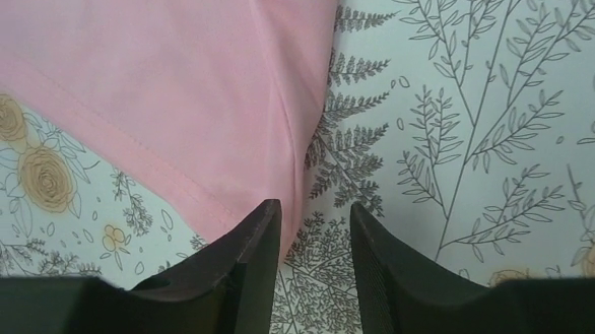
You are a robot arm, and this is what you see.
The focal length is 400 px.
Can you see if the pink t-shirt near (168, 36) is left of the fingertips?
yes
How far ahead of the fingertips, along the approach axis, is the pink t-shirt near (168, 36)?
0.078 m in the pointing direction.
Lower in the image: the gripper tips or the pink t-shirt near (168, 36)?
In the image, the gripper tips appear lower than the pink t-shirt near (168, 36).
